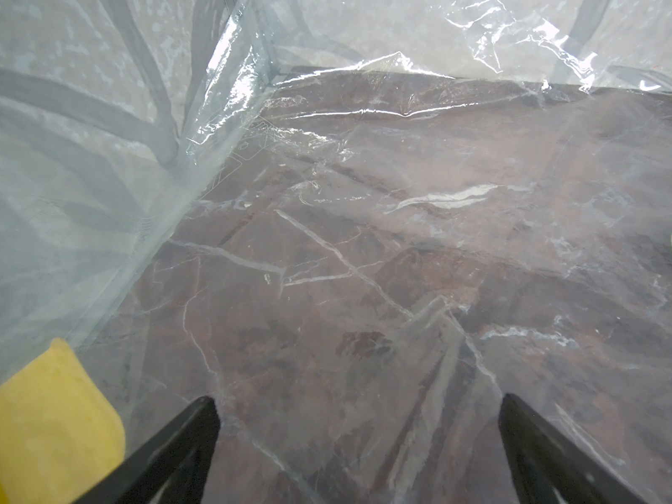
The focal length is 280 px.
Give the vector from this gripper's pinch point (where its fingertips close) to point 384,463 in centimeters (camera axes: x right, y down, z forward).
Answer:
(1.7, 5.0, 4.5)

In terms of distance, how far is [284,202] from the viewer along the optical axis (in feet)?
0.816

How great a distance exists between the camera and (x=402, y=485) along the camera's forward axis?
135mm

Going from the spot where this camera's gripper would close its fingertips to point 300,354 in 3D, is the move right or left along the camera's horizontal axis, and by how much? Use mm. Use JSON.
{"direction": "left", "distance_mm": 29}

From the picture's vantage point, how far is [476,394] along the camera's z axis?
150mm

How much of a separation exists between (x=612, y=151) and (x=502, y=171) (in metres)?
0.101

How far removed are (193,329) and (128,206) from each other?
0.163 meters

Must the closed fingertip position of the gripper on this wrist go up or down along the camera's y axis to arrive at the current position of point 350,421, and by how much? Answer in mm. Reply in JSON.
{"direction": "down", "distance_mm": 36}

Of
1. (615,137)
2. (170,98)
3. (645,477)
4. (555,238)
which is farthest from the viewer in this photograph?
(170,98)

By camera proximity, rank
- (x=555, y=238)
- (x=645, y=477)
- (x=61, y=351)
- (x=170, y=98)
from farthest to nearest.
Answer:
(x=170, y=98)
(x=555, y=238)
(x=61, y=351)
(x=645, y=477)

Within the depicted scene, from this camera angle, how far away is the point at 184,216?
0.255m

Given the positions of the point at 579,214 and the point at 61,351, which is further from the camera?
the point at 579,214

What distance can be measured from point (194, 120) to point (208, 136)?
0.104 ft

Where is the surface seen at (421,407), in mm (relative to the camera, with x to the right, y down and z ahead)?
(47, 79, 151)

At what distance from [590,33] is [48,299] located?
56.7 centimetres

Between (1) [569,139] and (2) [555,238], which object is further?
(1) [569,139]

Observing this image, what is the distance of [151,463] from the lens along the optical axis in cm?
7.2

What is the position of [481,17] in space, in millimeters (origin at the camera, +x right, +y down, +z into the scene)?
(165, -247, 302)

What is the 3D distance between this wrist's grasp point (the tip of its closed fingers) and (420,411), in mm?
74

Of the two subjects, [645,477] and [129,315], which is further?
[129,315]

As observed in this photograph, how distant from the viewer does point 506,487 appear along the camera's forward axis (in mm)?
128

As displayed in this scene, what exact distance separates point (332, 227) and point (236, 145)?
15.2cm

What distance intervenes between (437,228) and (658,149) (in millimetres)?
217

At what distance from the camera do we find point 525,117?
0.881 feet

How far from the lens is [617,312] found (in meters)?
0.160

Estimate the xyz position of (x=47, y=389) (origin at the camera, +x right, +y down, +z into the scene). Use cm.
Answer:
(-15.2, 6.8, 16.4)

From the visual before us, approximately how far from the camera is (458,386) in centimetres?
15.3
